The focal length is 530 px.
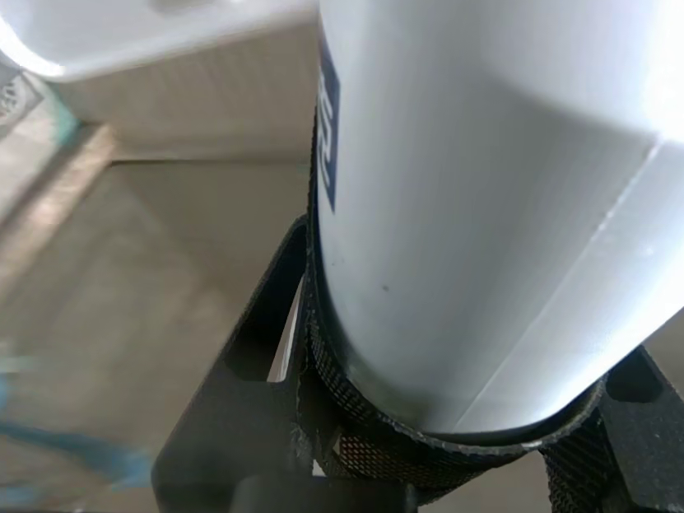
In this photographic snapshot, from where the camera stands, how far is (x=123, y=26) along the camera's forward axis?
0.278 meters

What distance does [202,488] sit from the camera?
0.067 meters

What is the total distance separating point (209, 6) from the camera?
0.867ft

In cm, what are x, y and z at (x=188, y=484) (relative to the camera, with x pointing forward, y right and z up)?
(6.7, -1.9, -2.9)

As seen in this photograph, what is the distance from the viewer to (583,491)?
0.256ft

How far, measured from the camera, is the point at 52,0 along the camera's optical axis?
27.0cm

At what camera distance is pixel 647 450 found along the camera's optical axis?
0.235 feet

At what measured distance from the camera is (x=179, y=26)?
27.5 centimetres

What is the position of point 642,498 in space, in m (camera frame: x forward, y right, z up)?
(0.066, 0.039, -0.032)

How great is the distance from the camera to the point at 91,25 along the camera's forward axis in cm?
27.9

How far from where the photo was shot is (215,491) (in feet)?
0.219
